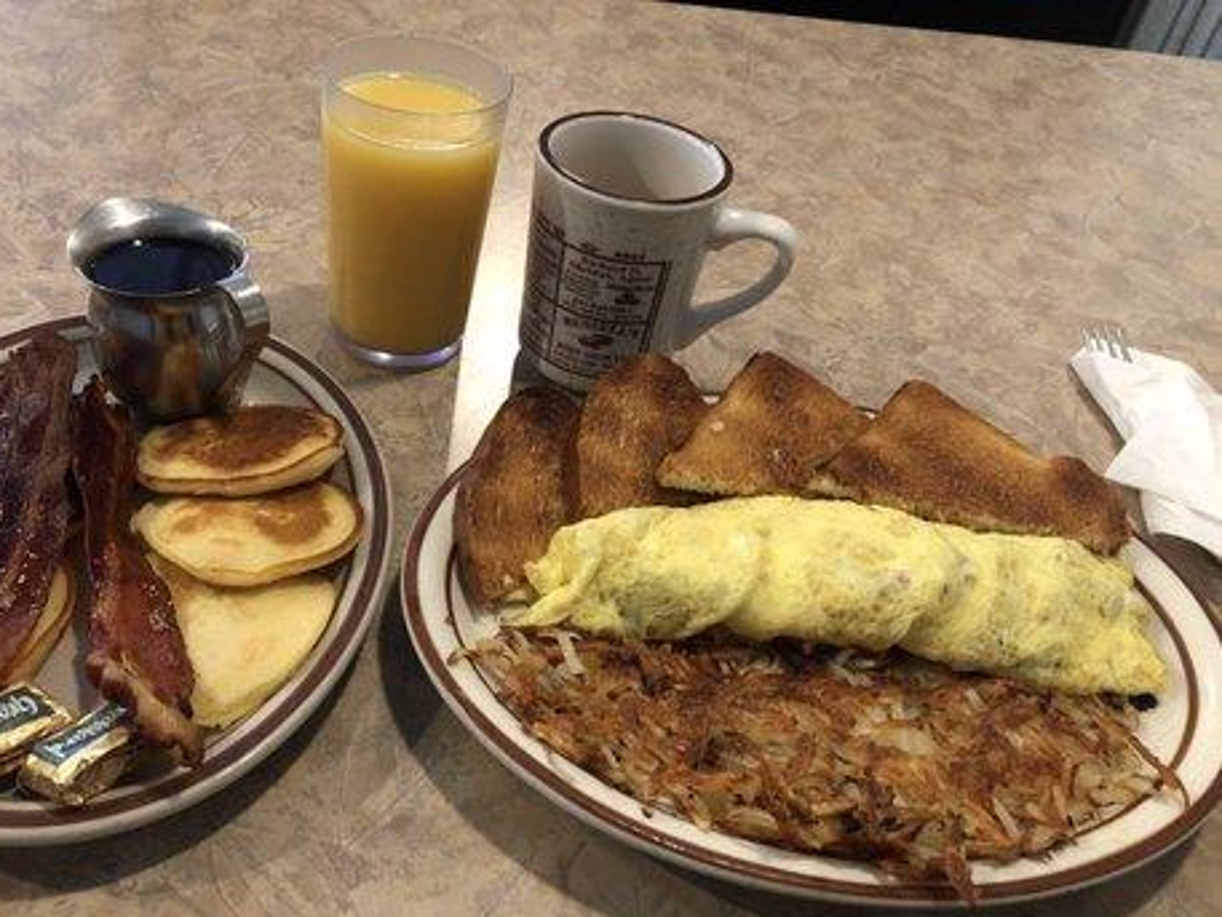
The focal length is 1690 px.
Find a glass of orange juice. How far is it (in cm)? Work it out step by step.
Position in the image: (407, 191)
Edge pixels: (397, 367), (418, 38)
Apparent span = sqrt((418 - 397)^2 + (367 - 38)^2) = 330 px
Real span: about 12.4 cm
Distance from the camera = focal length * real span / apparent span = 1690 * 12.4 / 330 = 63.5 cm
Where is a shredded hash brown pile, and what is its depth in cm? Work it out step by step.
Position in the image: (830, 747)
Edge pixels: (466, 650), (1177, 784)
Apparent span = sqrt((1177 - 466)^2 + (784 - 650)^2) = 724 px
Real span: about 21.8 cm
Distance from the camera = focal length * real span / apparent span = 1690 * 21.8 / 724 = 50.9 cm
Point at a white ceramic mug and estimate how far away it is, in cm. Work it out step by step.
Position in the image: (629, 241)
Edge pixels: (557, 380), (688, 129)
Apparent span = sqrt((688 - 557)^2 + (380 - 129)^2) = 283 px
Real span: about 10.4 cm
Distance from the camera = focal length * real span / apparent span = 1690 * 10.4 / 283 = 62.1 cm
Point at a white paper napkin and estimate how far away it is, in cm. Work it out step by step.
Position in the image: (1164, 439)
Edge pixels: (1127, 362), (1220, 557)
Apparent span = sqrt((1220 - 1127)^2 + (557 - 362)^2) = 216 px
Real span: about 8.5 cm
Distance from the camera = focal length * real span / apparent span = 1690 * 8.5 / 216 = 66.5 cm
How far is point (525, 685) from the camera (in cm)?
50.8
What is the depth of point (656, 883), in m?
0.510
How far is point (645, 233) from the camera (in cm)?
59.4
